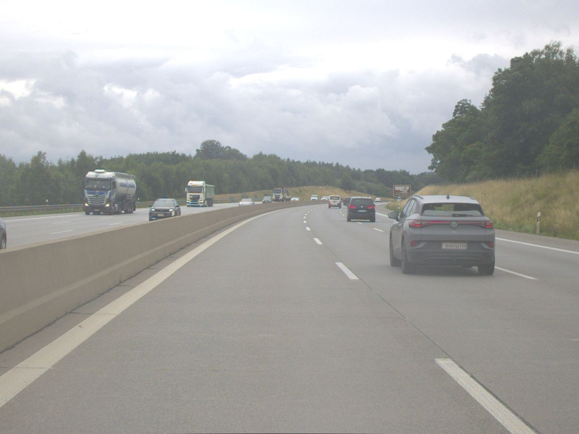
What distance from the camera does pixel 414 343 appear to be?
13.1 m

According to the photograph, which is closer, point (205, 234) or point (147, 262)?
point (147, 262)

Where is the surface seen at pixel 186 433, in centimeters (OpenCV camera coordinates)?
(-66, 138, 794)

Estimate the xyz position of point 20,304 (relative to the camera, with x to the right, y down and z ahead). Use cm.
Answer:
(-277, 89, 1269)

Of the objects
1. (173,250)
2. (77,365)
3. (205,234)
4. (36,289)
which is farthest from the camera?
(205,234)

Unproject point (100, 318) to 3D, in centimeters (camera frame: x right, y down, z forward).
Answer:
(-232, 124, 1523)

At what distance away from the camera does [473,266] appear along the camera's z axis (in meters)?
22.9

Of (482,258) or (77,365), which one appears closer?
(77,365)

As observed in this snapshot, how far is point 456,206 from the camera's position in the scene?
75.9 feet

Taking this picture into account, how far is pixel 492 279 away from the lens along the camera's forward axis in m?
23.8

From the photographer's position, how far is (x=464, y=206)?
23.1 meters

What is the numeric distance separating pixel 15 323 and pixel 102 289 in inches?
230

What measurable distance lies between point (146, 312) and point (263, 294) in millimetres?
3552

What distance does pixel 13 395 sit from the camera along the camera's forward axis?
9.43 m

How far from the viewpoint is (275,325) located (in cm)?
1478

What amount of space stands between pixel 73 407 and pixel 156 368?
2.16 metres

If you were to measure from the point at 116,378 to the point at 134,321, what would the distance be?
15.3ft

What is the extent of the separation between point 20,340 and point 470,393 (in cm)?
469

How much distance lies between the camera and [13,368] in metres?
10.7

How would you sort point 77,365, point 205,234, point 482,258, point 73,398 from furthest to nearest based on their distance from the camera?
point 205,234, point 482,258, point 77,365, point 73,398

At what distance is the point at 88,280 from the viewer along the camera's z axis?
17.1 meters

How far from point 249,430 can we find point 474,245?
14910 mm

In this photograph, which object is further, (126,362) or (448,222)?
(448,222)
